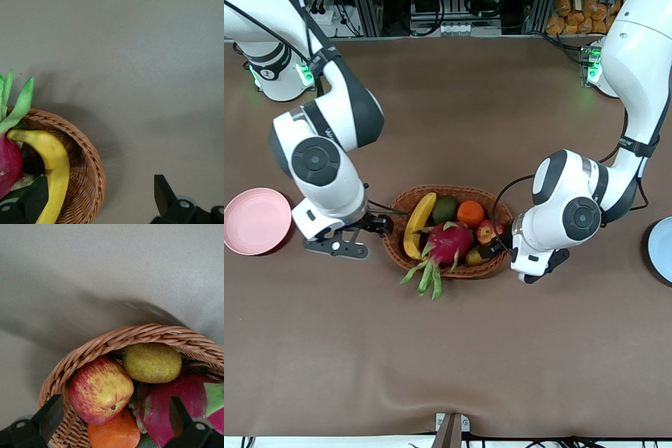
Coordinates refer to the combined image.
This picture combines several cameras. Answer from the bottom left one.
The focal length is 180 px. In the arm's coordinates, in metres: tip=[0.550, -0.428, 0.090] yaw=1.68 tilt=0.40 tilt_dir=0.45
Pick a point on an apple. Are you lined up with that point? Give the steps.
Apple: pixel (101, 390)
Spot straight below the gripper: (115, 392)
Offset right in the image ≈ -0.014 m
Offset up in the image ≈ 0.005 m
Image right, in the arm's axes = (cos(yaw), sin(yaw)) = (cos(1.68), sin(1.68)) = (-0.109, 0.994)
Image up, in the arm's axes = (-sin(yaw), cos(yaw)) = (-0.994, -0.109)
Move = offset right × image right + offset up × image up = -0.014 × (-0.109, 0.994) + 0.005 × (-0.994, -0.109) = (-0.003, -0.014) m
Goal = tip + move = (0.550, -0.428) + (-0.003, -0.014) = (0.547, -0.442) m
Length of the move = √((-0.003)² + (-0.014)²) = 0.014 m
Lined up (within 0.02 m)? 0.014 < 0.02, so yes
